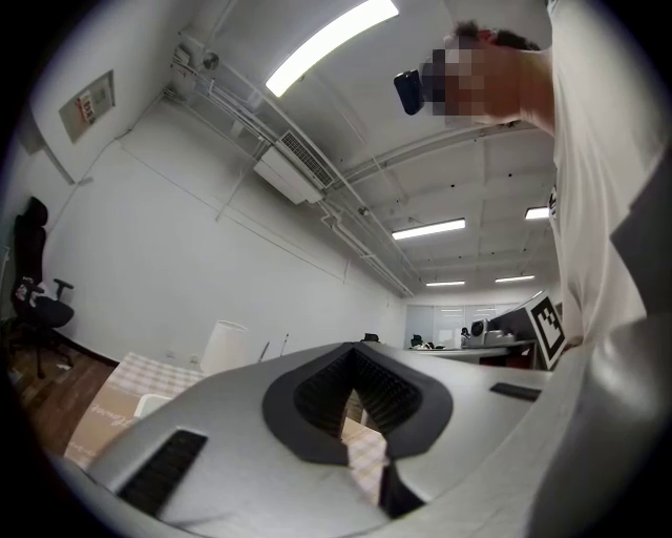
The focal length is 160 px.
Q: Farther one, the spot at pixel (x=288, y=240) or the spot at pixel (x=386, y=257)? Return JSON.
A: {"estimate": "spot at pixel (x=386, y=257)"}
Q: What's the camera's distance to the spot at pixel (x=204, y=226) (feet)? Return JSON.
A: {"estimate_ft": 4.7}
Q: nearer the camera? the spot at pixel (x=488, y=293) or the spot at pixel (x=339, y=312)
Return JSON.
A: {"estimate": "spot at pixel (x=339, y=312)"}
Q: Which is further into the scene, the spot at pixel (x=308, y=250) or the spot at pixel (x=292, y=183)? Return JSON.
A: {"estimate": "spot at pixel (x=308, y=250)"}
